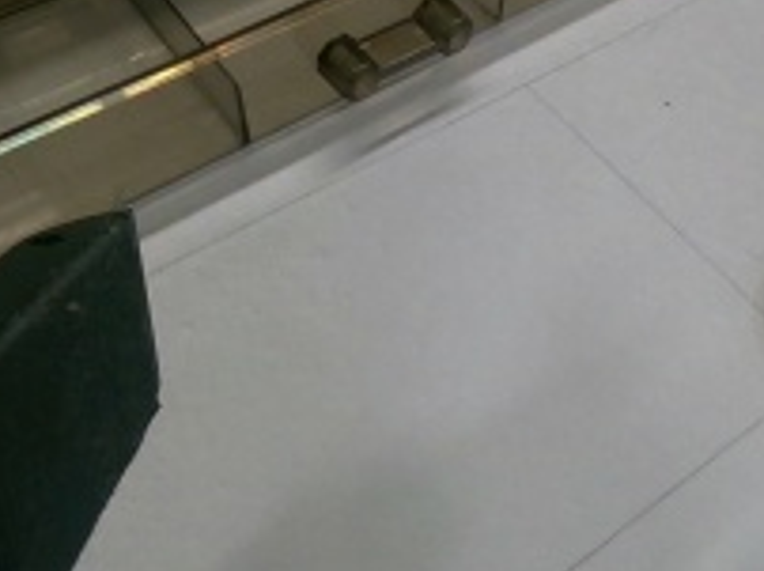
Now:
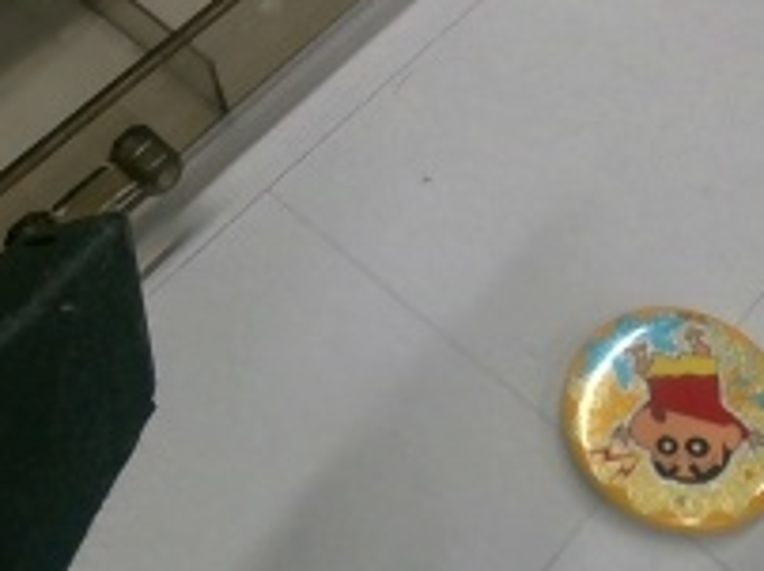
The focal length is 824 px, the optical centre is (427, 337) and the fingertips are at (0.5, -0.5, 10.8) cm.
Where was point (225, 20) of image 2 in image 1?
out of view
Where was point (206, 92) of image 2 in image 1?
out of view
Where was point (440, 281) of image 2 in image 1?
[673, 183]
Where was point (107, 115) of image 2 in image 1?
out of view
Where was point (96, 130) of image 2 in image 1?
out of view
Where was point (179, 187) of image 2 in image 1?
[452, 65]
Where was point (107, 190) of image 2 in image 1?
[407, 42]
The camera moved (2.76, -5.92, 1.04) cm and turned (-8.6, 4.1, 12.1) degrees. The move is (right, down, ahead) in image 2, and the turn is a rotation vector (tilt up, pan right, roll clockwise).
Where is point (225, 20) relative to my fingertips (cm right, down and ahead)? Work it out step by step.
Same point in image 1: out of view, so can't triangulate
Depth: about 15.7 cm
Right of the camera = (x - centre x) * depth / focal length = (225 - 427) * 15.7 / 824 = -3.8 cm
Down from the camera = (y - centre y) * depth / focal length = (20 - 337) * 15.7 / 824 = -6.0 cm
Offset = (right, down, depth) - fingertips = (-3.8, -6.0, 15.7) - (0.5, -0.5, 10.8) = (-4.3, -5.5, 4.9) cm
Between the fingers? no
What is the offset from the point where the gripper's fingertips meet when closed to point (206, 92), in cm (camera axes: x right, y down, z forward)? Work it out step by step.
Same point in image 1: out of view, so can't triangulate
Depth: about 16.8 cm
Right of the camera = (x - centre x) * depth / focal length = (206 - 427) * 16.8 / 824 = -4.5 cm
Down from the camera = (y - centre y) * depth / focal length = (92 - 337) * 16.8 / 824 = -5.0 cm
Offset = (right, down, depth) - fingertips = (-4.5, -5.0, 16.8) - (0.5, -0.5, 10.8) = (-5.0, -4.5, 6.0) cm
Between the fingers? no
